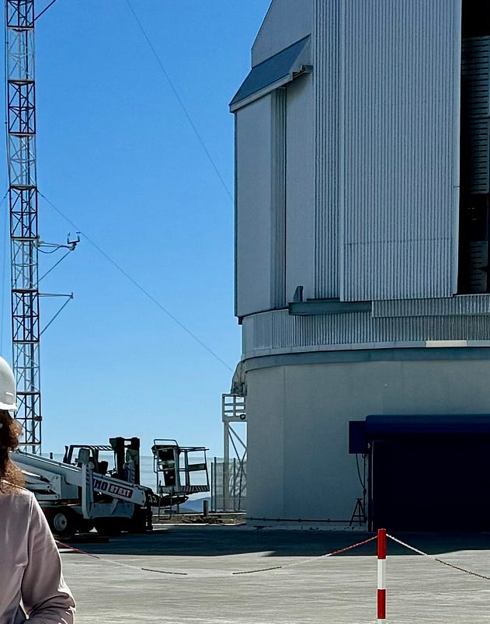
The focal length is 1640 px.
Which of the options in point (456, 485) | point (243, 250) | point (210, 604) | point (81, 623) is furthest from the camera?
point (243, 250)

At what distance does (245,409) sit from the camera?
63521mm

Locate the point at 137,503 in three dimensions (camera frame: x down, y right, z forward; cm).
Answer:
(532, -299, 4561)

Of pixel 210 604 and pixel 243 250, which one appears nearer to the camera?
pixel 210 604

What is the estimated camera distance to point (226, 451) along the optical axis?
65.6 meters

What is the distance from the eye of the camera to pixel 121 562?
32.8 metres

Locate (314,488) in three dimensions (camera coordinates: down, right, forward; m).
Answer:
(5.51, 2.19, 51.21)

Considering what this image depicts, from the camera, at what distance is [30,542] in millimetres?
4727

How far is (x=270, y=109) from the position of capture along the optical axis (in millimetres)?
53926

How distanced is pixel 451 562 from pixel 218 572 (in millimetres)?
5353

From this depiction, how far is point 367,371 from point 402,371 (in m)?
1.18

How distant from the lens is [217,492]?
70114 millimetres

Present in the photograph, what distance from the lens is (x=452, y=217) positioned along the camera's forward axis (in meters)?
48.4

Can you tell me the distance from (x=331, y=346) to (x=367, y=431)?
3.41m

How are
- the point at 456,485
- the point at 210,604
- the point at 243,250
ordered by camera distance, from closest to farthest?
the point at 210,604 → the point at 456,485 → the point at 243,250

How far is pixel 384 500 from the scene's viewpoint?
48.0m

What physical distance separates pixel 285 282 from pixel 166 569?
80.0 ft

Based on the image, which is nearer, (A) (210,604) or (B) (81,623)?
(B) (81,623)

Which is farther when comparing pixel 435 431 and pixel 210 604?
pixel 435 431

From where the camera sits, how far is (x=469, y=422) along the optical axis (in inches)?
1888

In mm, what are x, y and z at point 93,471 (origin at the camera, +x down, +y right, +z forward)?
(4282, -4069, 44229)

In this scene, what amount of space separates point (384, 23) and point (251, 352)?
41.8 ft

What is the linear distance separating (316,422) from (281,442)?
183 cm
